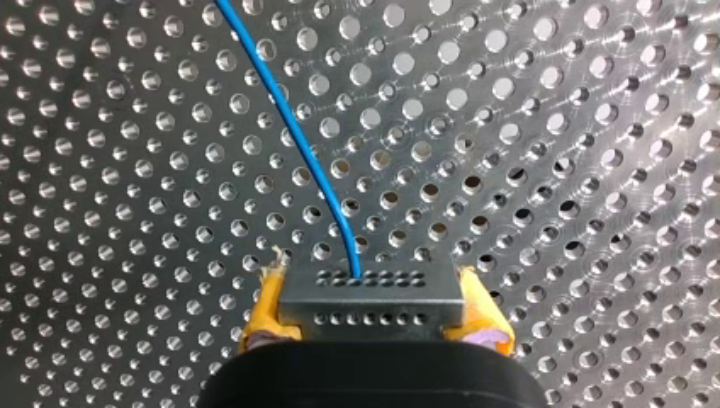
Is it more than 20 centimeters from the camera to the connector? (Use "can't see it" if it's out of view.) No
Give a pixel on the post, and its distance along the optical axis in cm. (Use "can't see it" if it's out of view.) can't see it
